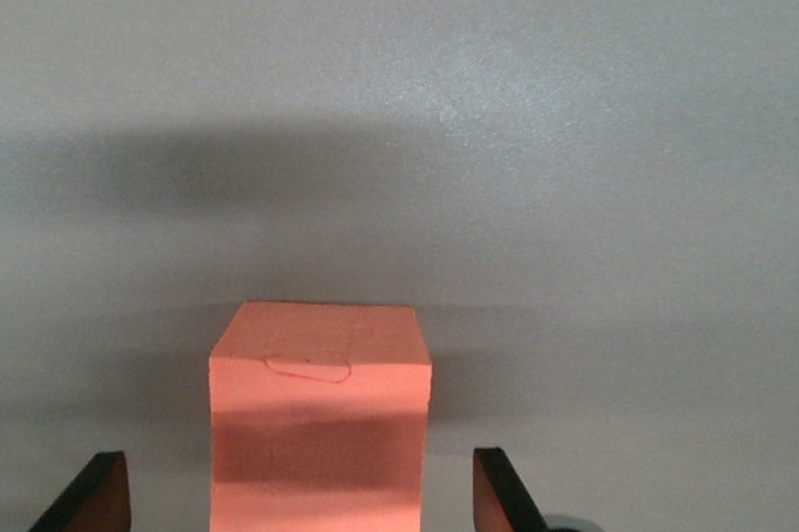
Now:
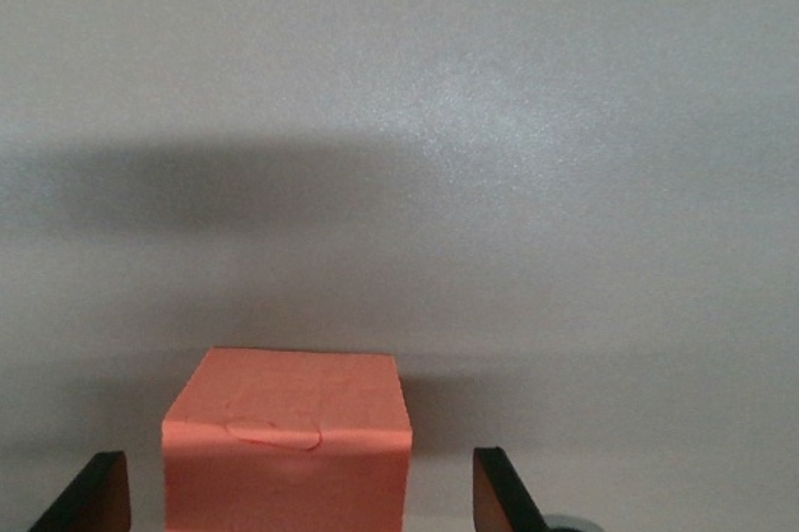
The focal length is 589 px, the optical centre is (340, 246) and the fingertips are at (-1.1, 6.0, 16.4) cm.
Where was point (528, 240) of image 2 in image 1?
[537, 198]
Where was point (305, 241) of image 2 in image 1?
[329, 204]
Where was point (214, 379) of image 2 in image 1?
[251, 325]
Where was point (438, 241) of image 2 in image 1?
[454, 200]
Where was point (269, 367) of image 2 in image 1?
[299, 316]
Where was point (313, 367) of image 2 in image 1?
[339, 316]
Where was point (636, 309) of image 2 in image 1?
[640, 264]
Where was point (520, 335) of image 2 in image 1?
[531, 287]
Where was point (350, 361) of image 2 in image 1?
[374, 312]
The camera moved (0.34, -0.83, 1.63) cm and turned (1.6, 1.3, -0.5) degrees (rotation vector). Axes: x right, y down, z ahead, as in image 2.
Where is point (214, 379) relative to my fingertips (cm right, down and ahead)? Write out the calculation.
Same point in image 1: (251, 325)
Lens distortion: small
Corrected for the turn = (251, 325) rotated by (-1.6, -1.3, 0.5) degrees = (236, 341)
Parallax in y = 341 - 379 = -38 px
Pixels from centre = 341 - 246 = 95 px
Depth = (focal length × move down - pixels from centre × move ahead) / parallax = (589 × (-0.83) - 95 × 1.63) / (-38) = (-488.87 - 154.85) / (-38) = -643.72 / (-38) = 16.9 cm
Right of the camera = (x - centre x) × depth / focal length = (214 - 340) × 16.9 / 589 = -3.6 cm
Down from the camera = (y - centre y) × depth / focal length = (379 - 246) × 16.9 / 589 = 3.8 cm
Offset = (right, down, depth) - fingertips = (-3.6, 3.8, 16.9) - (-1.1, 6.0, 16.4) = (-2.5, -2.2, 0.5) cm
Would closing now pinch that exact spot? no
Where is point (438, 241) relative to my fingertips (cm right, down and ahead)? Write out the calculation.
Same point in image 1: (454, 200)
Lens distortion: small
Corrected for the turn = (454, 200) rotated by (-1.6, -1.3, 0.5) degrees = (440, 218)
Parallax in y = 218 - 241 = -23 px
Pixels from centre = 218 - 246 = -28 px
Depth = (focal length × move down - pixels from centre × move ahead) / parallax = (589 × (-0.83) - (-28) × 1.63) / (-23) = (-488.87 - (-45.64)) / (-23) = -443.23 / (-23) = 19.3 cm
Right of the camera = (x - centre x) × depth / focal length = (438 - 340) × 19.3 / 589 = 3.2 cm
Down from the camera = (y - centre y) × depth / focal length = (241 - 246) × 19.3 / 589 = -0.2 cm
Offset = (right, down, depth) - fingertips = (3.2, -0.2, 19.3) - (-1.1, 6.0, 16.4) = (4.3, -6.2, 2.9) cm
Would closing now pinch that exact spot? no
